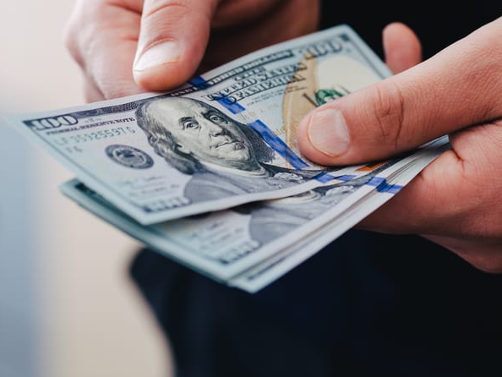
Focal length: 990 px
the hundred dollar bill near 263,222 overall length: 0.14 m
